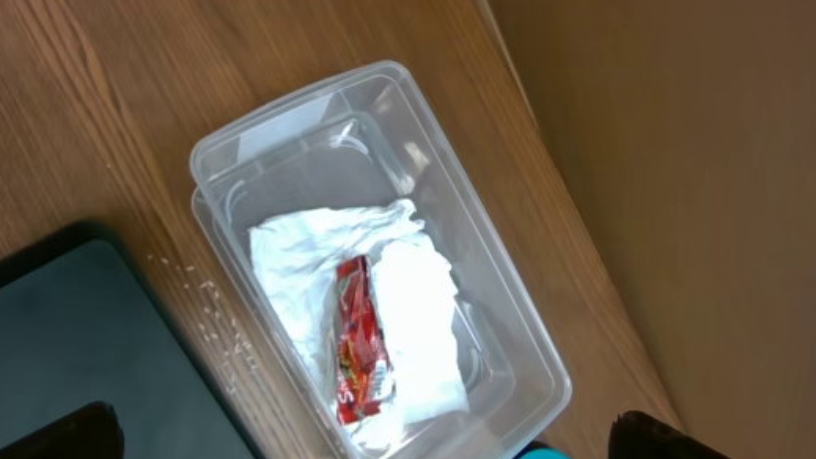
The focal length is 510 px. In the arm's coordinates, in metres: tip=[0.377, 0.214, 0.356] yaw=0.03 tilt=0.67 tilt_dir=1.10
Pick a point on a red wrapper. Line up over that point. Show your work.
Red wrapper: at (363, 365)
Spot straight below the gripper: (217, 337)
Offset right in the image ≈ 0.111 m
Offset up in the image ≈ -0.020 m
Image right, in the arm's axes = (cos(yaw), sin(yaw)) = (cos(0.03), sin(0.03)) = (1.000, 0.030)
Image up, in the arm's axes = (-sin(yaw), cos(yaw)) = (-0.030, 1.000)
Move = offset right * image right + offset up * image up = 0.111 * (1.000, 0.030) + (-0.020) * (-0.030, 1.000) = (0.112, -0.017) m
Goal = tip + move = (0.377, 0.214) + (0.112, -0.017) = (0.489, 0.197) m
Length of the move = sqrt(0.112^2 + (-0.017)^2) = 0.113 m
Lined up already (within 0.02 m)? 0.113 >= 0.02, so no
